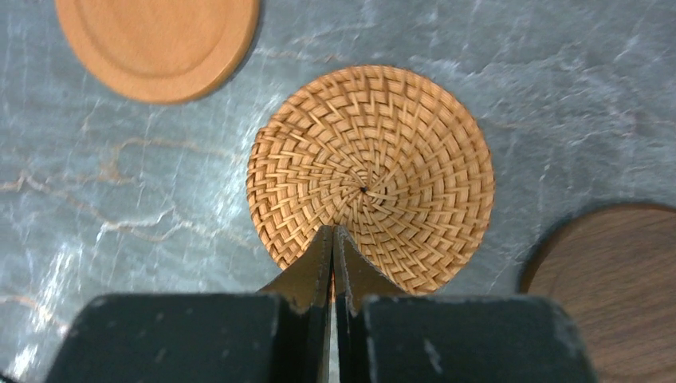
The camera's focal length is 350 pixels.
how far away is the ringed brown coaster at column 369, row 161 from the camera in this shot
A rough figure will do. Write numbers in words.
Six inches
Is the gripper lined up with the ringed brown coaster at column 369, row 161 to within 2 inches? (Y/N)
Y
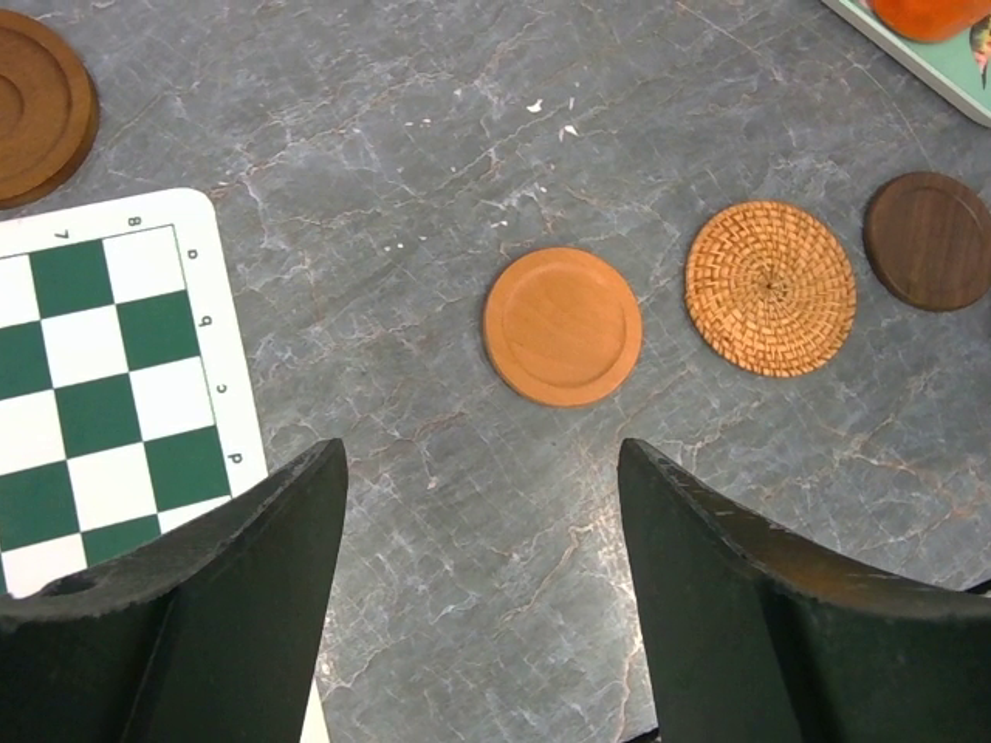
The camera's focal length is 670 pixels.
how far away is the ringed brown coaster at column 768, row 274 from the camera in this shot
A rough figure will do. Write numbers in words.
Sixteen inches
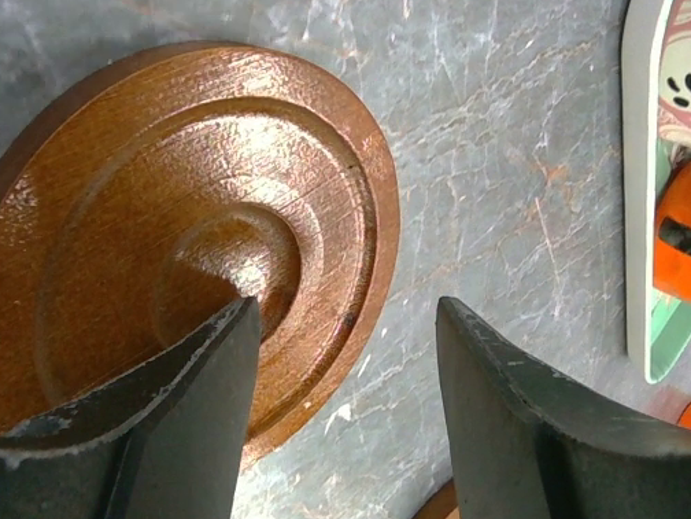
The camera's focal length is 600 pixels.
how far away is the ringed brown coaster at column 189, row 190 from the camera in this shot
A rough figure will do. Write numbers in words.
Five inches
